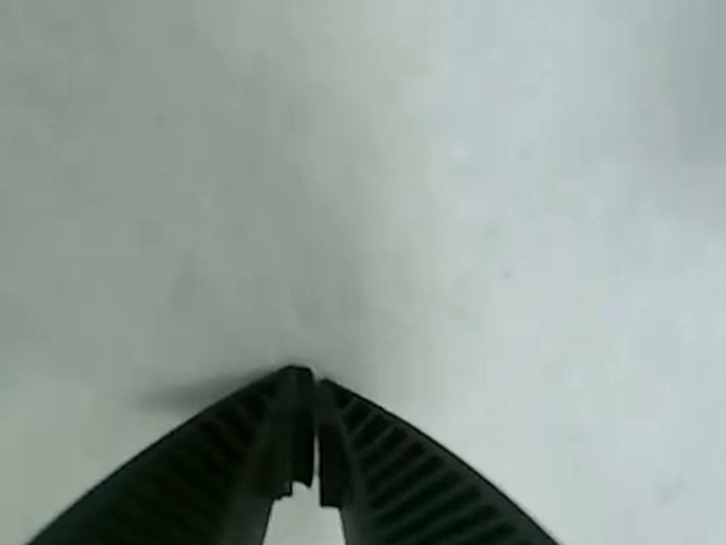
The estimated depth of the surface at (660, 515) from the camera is 12.3 centimeters.
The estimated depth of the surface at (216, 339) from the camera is 11.5 centimeters.
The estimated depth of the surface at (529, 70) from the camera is 10.0 centimeters.
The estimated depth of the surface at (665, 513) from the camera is 12.2 centimeters.
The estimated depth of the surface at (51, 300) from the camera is 11.3 centimeters.
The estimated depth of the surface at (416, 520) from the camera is 9.5 centimeters.
